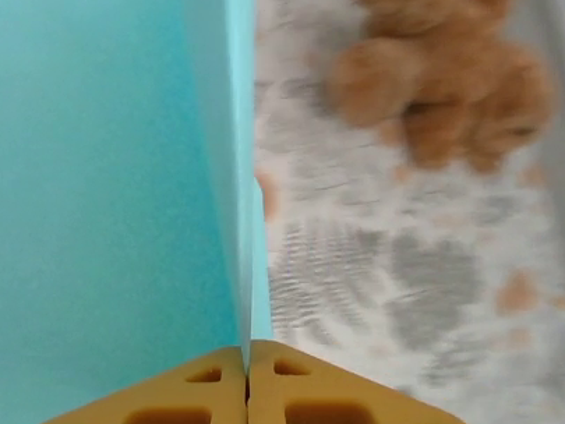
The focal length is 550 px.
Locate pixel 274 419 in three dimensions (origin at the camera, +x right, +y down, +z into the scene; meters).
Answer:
(-0.001, 0.025, 0.069)

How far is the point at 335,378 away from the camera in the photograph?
79 mm

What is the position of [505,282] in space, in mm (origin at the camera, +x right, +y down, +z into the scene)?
(230, 72, 595)

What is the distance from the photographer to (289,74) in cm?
43.8

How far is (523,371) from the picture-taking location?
22.90 inches

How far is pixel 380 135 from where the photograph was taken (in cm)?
50.2

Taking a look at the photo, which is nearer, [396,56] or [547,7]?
[396,56]

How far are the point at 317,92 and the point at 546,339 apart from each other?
38.7 cm

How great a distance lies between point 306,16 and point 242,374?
43.3 cm

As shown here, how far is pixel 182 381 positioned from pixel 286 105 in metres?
0.367

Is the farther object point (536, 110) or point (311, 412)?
point (536, 110)

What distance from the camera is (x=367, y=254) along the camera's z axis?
457 millimetres

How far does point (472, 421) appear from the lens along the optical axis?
1.659ft

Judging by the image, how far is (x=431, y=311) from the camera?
499 mm

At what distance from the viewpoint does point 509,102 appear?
1.728ft

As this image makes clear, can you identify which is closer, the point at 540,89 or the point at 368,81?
the point at 368,81

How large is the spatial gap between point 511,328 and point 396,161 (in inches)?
8.58

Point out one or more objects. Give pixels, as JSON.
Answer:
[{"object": "folded paper plane", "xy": [6, 180]}]
